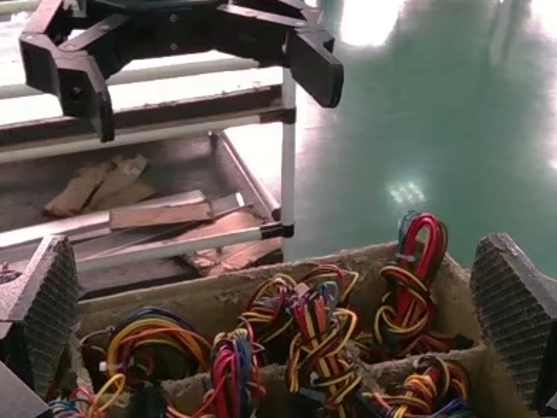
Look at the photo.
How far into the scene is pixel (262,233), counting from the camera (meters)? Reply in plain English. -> Pixel (262,233) sits about 1.38 m away.
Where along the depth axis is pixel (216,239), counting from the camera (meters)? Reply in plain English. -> The depth is 1.37 m.
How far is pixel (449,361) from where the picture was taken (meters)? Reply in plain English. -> The depth is 0.42 m.
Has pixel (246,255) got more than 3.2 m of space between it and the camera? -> no
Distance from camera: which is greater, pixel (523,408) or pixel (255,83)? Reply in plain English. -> Looks like pixel (255,83).
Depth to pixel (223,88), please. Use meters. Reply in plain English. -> Depth: 1.18 m.
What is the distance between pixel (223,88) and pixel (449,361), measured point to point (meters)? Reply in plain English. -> 0.85 m
